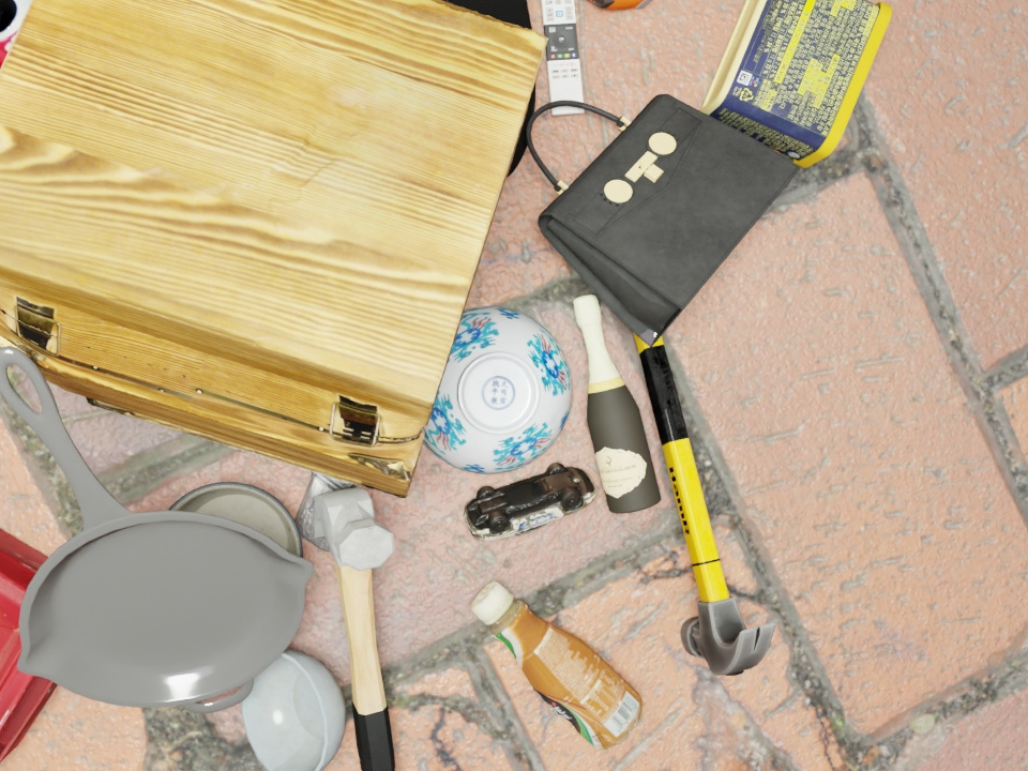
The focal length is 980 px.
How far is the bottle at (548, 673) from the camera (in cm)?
82.5
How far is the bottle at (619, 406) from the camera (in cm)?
83.0
